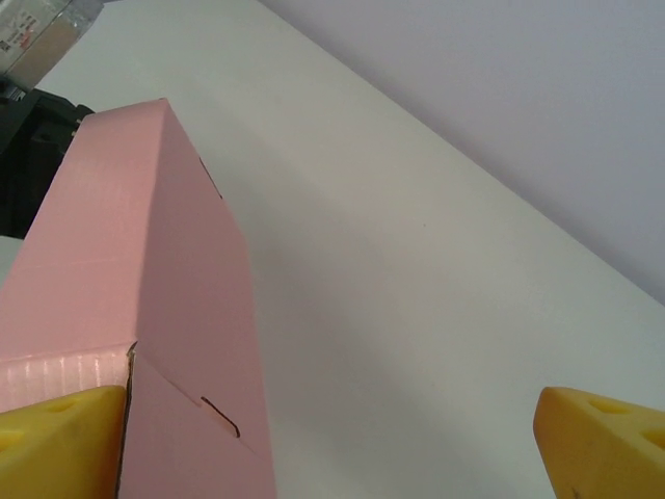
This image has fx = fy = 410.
The distance from the camera to point (642, 442) is 7 centimeters.
Of point (600, 392) and point (555, 74), the lower depth value goes to point (600, 392).
The Euclidean distance from point (642, 442) to point (578, 59) measures 54 centimeters.
